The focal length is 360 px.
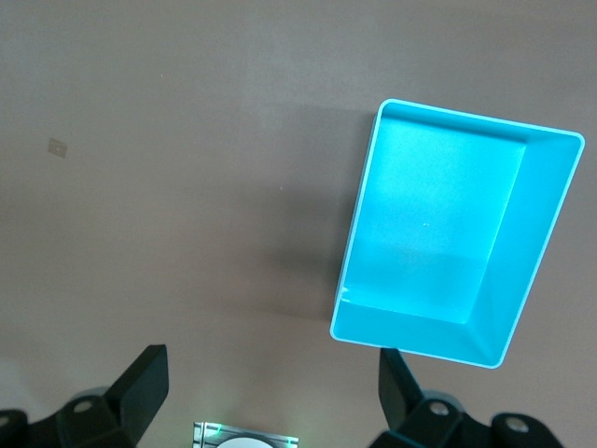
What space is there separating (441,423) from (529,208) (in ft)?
1.55

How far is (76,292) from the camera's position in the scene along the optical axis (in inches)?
24.14

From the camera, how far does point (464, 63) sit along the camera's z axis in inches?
19.28

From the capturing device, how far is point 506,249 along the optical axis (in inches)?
20.27

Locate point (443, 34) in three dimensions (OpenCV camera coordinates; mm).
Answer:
(193, -258, 483)

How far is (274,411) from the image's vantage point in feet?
2.13

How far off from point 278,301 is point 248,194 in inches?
7.20

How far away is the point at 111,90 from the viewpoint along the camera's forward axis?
526 millimetres

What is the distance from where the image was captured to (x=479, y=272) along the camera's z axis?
561 millimetres

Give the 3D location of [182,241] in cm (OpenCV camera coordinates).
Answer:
(-19.0, 2.5, 57.8)

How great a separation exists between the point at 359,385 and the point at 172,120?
530 millimetres

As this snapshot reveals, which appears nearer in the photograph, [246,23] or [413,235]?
[246,23]

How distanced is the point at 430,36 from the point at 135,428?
539 mm

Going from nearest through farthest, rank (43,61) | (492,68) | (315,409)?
(492,68), (43,61), (315,409)

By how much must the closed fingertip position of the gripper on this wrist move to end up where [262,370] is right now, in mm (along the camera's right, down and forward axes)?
(-56, 193, 465)

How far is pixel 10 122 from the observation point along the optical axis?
0.55 metres

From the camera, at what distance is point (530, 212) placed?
47.8 centimetres

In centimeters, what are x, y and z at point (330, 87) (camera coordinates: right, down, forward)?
(4.2, -19.5, 50.8)

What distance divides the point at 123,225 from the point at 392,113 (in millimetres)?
446

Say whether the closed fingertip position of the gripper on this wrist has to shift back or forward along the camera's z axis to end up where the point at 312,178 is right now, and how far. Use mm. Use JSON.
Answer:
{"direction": "forward", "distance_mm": 376}

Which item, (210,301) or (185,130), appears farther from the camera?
(210,301)

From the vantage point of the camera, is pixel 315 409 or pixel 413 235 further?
pixel 315 409

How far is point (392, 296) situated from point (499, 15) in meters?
0.42

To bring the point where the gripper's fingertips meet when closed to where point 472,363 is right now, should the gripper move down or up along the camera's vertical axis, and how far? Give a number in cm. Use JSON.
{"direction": "down", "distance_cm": 12.8}

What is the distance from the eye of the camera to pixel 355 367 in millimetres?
616

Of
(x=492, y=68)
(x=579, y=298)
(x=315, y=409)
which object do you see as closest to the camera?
(x=492, y=68)

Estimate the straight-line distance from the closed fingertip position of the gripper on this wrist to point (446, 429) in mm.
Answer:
84
